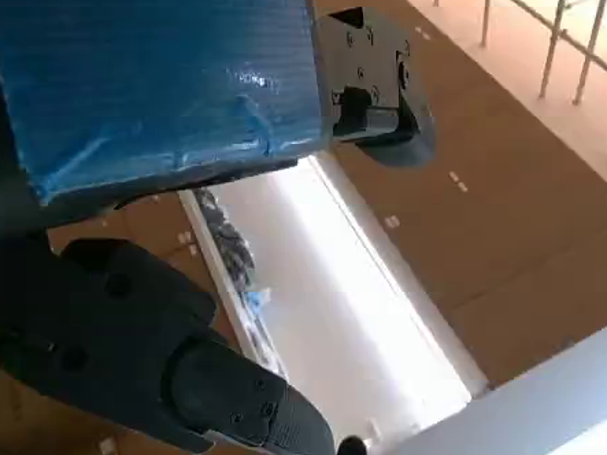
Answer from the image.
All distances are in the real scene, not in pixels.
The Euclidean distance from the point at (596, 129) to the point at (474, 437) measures 1.92 m.
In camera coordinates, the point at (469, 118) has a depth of 2.15 m.
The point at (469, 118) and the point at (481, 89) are 0.17 m apart.
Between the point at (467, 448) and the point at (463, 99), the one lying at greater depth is the point at (463, 99).
